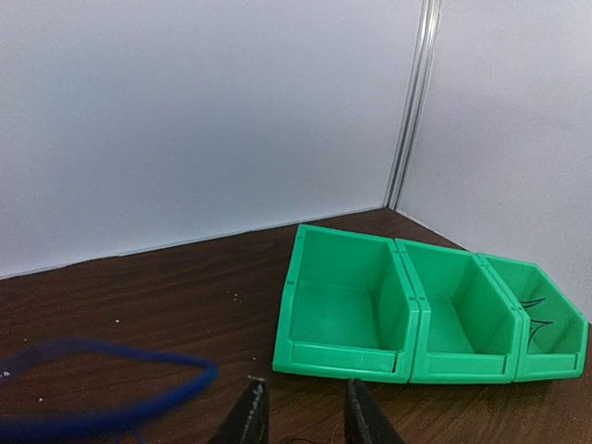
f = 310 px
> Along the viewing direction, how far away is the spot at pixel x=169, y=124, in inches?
It's about 15.5 in away.
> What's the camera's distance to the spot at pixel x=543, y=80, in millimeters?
Its depth is about 430 mm.
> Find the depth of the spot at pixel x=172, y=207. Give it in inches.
Roughly 17.5 in from the viewpoint.
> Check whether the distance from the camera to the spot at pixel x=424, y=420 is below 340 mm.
yes
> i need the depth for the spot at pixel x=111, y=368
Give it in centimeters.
Depth: 23.1 cm.
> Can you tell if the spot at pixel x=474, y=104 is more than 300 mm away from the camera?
yes
